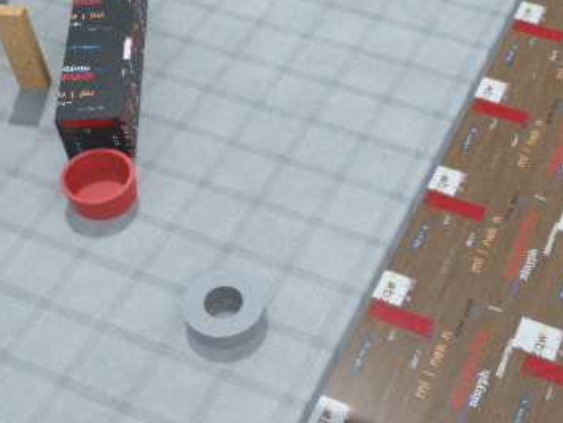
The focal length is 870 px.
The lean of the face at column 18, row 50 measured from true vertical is 0 deg.
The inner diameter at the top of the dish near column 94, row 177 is 5.8 centimetres.
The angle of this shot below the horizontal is 50 deg.
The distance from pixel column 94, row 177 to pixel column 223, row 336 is 22.9 centimetres.
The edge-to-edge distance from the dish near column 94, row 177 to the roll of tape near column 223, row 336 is 11.3 centimetres.
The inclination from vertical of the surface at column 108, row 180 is 88 deg.
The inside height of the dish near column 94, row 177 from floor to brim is 2.4 centimetres.
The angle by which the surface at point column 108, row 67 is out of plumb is 90 deg.
